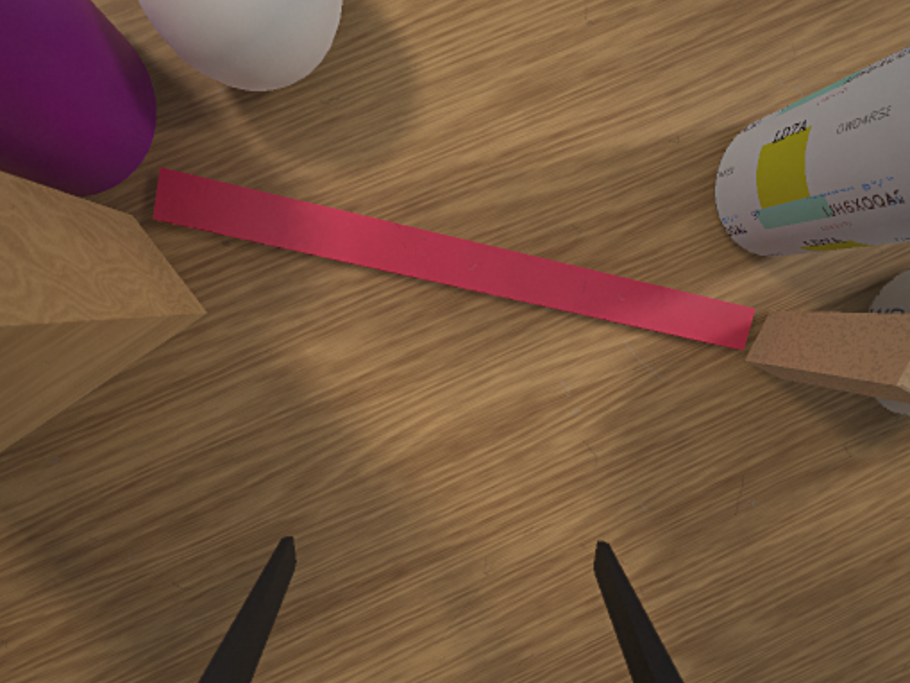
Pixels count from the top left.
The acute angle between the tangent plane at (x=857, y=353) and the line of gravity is 0°.
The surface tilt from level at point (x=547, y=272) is 0°.
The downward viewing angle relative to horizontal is 81°.
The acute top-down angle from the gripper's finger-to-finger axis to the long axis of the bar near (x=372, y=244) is 11°.
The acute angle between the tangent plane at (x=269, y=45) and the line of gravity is 26°.
